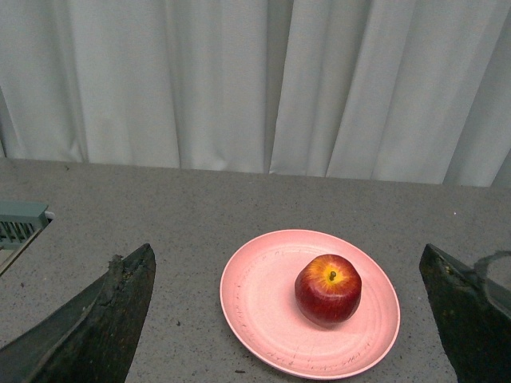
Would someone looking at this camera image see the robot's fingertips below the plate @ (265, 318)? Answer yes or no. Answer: No.
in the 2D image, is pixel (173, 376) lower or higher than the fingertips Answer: In the 2D image, pixel (173, 376) appears lower than the fingertips.
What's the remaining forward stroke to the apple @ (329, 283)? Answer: Roughly 0.185 metres.
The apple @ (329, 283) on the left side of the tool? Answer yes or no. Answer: No
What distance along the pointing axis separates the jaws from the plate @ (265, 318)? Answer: Still 0.188 metres.
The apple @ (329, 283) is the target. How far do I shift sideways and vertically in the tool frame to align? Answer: It's 0.075 metres right and 0.200 metres down.
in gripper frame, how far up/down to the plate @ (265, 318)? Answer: It's 0.263 metres down.
